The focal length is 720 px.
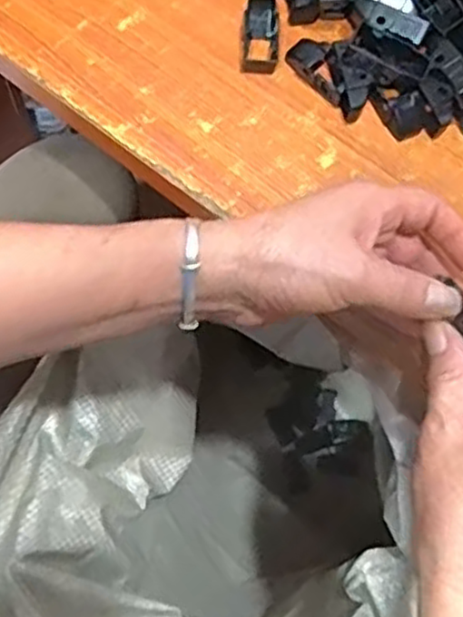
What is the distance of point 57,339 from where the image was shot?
1.150ft

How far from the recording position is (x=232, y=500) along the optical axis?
86.3 centimetres

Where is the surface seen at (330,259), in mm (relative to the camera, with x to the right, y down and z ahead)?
(46, -24, 338)

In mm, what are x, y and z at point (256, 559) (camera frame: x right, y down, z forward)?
(25, 263, 812)

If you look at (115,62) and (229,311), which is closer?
(229,311)

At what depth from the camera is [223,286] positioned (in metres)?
0.343

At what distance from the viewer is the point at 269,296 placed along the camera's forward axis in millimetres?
346

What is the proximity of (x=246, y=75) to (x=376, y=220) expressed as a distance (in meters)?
0.151

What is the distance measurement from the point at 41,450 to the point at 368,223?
0.303m

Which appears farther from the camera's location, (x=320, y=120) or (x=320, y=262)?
(x=320, y=120)

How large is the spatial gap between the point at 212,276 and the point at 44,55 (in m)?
0.208

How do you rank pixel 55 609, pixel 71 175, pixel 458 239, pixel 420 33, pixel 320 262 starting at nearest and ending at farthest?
pixel 320 262, pixel 458 239, pixel 420 33, pixel 55 609, pixel 71 175

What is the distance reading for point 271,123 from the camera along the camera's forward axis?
0.442 metres

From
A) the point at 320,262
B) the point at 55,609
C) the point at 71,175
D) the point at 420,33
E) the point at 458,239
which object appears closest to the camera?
the point at 320,262

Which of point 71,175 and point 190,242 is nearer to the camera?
point 190,242

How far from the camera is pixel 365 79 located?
1.421 feet

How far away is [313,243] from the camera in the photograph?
0.338 meters

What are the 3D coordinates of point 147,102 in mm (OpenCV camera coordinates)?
(-52, -129, 436)

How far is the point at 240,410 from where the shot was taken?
3.214 ft

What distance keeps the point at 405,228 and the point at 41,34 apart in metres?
0.259

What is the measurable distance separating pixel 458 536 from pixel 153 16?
347 millimetres

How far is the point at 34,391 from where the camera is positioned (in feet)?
1.596

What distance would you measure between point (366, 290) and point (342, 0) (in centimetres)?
21.0
